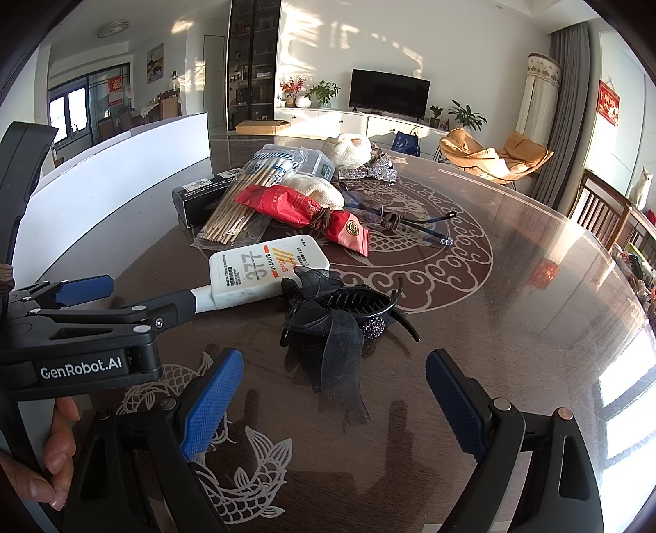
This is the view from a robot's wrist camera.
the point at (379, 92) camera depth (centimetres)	229.4
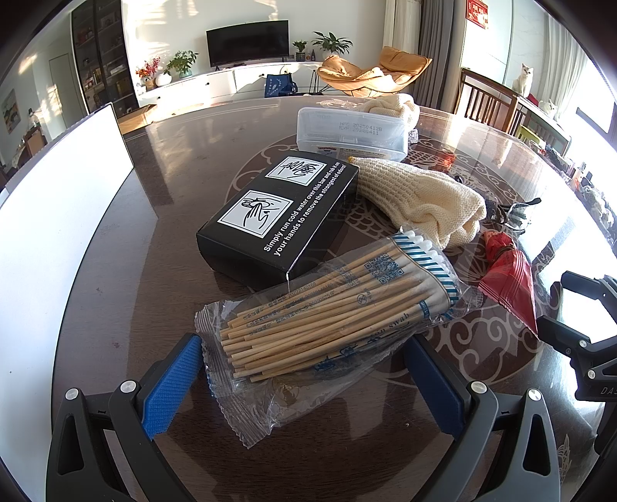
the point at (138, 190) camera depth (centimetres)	21.7
